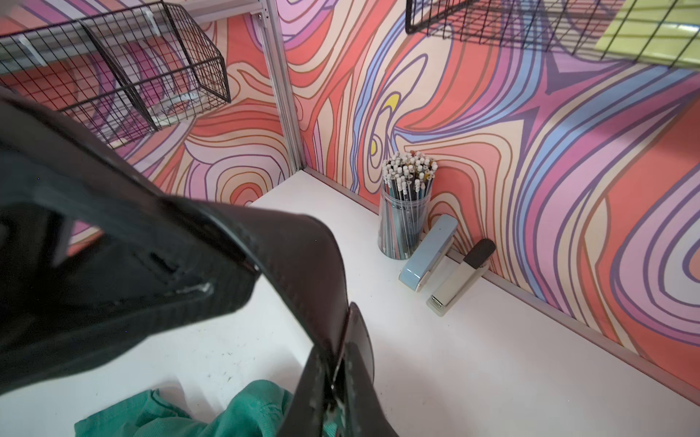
| the pencil cup seen at x=402, y=214 left or right of hand | Right. |
| tool tip to the pencil cup seen at x=402, y=214 along axis | 0.318 meters. |
